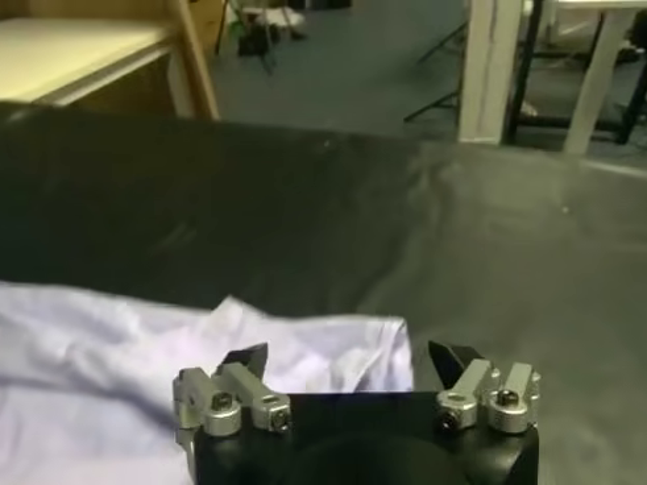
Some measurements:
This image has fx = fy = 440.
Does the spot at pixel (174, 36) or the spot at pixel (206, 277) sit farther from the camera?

the spot at pixel (174, 36)

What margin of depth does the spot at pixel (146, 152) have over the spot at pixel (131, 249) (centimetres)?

16 cm

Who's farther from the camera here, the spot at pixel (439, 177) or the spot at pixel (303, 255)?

the spot at pixel (439, 177)

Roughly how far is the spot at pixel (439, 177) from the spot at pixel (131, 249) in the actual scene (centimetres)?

33 cm

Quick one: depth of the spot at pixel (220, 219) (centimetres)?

46 cm

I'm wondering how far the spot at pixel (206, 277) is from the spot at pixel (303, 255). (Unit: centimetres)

9 cm

